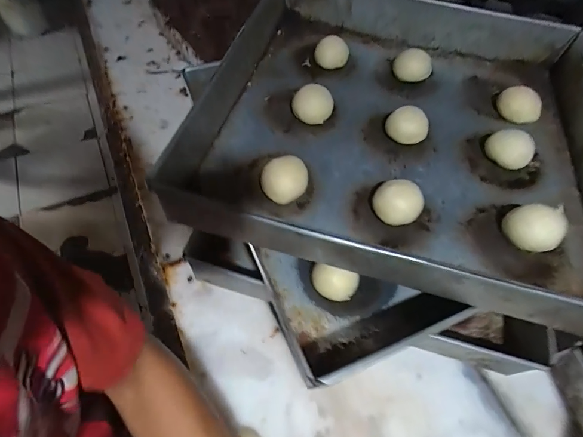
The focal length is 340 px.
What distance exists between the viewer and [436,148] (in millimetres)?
394

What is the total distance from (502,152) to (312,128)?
0.21 metres

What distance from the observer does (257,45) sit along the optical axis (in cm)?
46.1

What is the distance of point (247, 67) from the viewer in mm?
443

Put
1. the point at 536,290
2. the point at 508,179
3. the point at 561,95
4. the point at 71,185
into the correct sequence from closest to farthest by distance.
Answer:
the point at 536,290 < the point at 508,179 < the point at 561,95 < the point at 71,185

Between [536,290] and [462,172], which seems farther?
[462,172]

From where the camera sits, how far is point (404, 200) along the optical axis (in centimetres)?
31.2

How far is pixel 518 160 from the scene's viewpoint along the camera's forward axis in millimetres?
371

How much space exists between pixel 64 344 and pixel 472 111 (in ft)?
1.67

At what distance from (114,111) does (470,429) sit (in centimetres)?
82.7

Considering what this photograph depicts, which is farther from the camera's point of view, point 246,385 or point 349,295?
point 246,385

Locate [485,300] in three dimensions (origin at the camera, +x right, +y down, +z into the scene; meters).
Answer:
(0.156, 0.066, 0.270)

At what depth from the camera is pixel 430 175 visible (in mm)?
368

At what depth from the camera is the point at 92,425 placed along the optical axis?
365mm

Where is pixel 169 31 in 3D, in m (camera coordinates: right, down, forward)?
(-0.298, -0.458, 0.827)

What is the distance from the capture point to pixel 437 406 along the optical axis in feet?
1.43

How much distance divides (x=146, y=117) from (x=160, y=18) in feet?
1.06

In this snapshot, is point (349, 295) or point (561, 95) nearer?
point (349, 295)

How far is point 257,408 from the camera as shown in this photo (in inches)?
16.71

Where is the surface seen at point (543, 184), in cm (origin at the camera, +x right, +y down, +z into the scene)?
(27.5, -3.7, 36.8)

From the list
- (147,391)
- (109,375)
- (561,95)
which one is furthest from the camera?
(561,95)

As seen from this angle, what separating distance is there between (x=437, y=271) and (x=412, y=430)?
0.28 meters

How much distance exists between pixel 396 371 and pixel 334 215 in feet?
0.84
